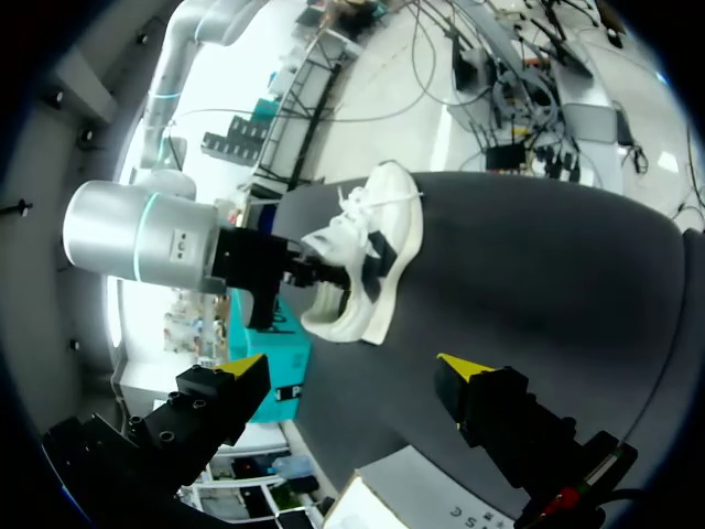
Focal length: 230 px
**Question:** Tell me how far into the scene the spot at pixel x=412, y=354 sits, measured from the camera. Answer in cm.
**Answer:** 30.7 centimetres.

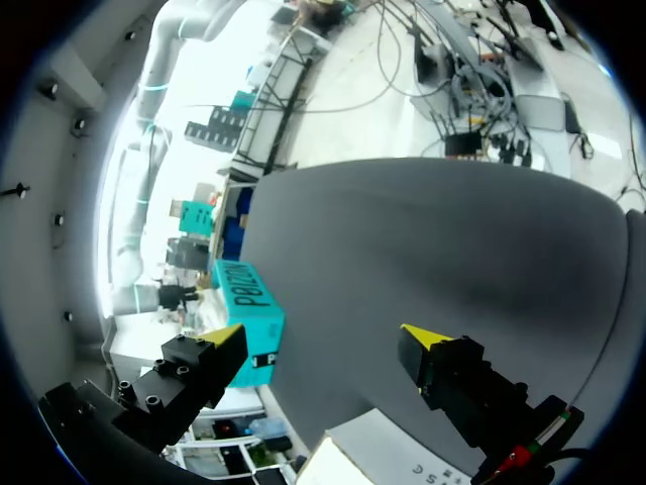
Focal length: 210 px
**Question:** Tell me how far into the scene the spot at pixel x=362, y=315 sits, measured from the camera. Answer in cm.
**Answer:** 33.4 centimetres.

